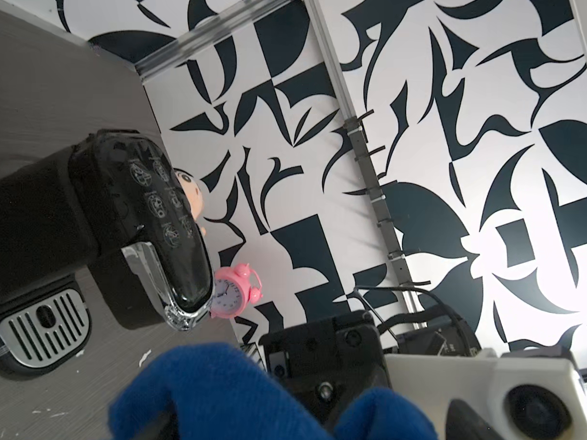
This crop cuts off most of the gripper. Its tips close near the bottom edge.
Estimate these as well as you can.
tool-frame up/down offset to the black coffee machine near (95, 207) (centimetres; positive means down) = 2.2
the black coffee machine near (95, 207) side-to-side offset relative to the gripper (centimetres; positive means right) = -19.9
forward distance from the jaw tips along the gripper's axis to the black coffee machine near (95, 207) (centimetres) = 21.5
